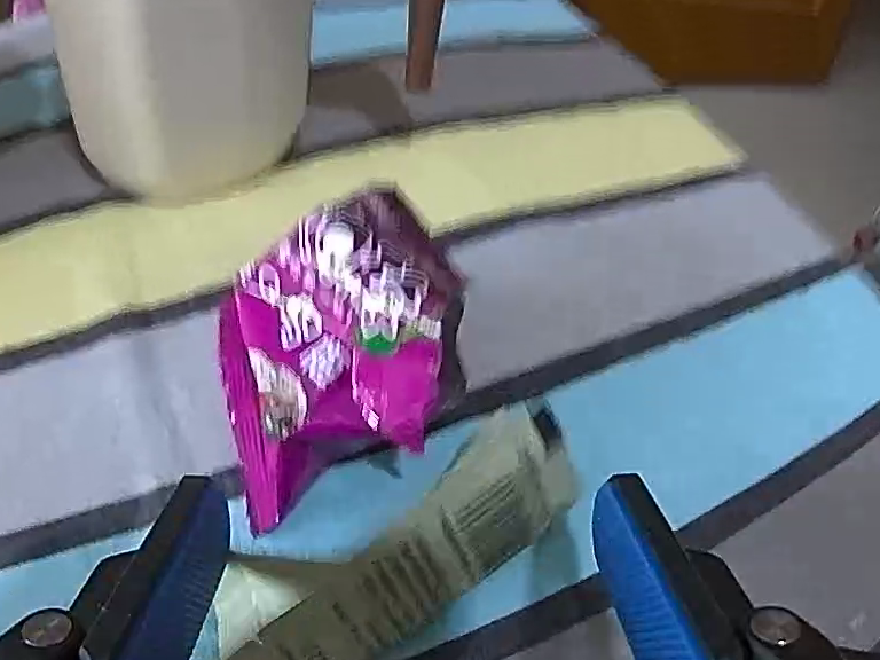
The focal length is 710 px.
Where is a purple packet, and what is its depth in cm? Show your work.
Pixel: (338, 330)
Endpoints: (273, 246), (374, 436)
Size in pixels = √((374 − 273)² + (436 − 246)²) = 215 px
Actual size ≈ 4.3 cm
Distance from the camera = focal length × actual size ÷ size in pixels = 710 × 4.3 ÷ 215 = 14.2 cm
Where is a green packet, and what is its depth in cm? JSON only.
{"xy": [299, 625], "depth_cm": 10.2}
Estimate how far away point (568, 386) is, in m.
0.168
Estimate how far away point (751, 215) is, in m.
0.224
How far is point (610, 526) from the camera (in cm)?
10.8
